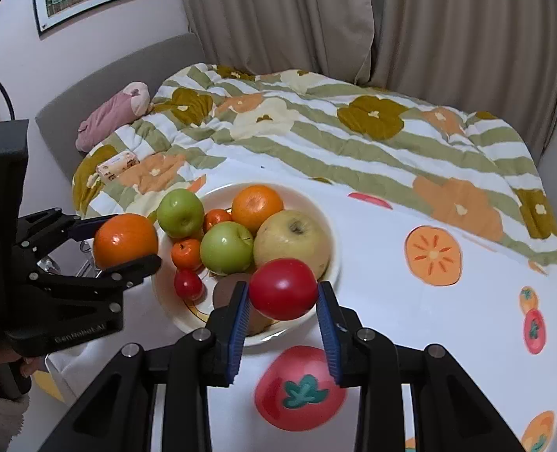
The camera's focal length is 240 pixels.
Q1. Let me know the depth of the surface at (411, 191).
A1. It's 52.9 centimeters away.

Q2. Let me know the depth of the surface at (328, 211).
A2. It's 29.7 centimeters away.

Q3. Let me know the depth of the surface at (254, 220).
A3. It's 24.8 centimeters away.

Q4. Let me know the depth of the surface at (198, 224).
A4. It's 24.6 centimeters away.

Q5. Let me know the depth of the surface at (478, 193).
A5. It's 49.4 centimeters away.

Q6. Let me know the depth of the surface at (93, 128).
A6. It's 72.9 centimeters away.

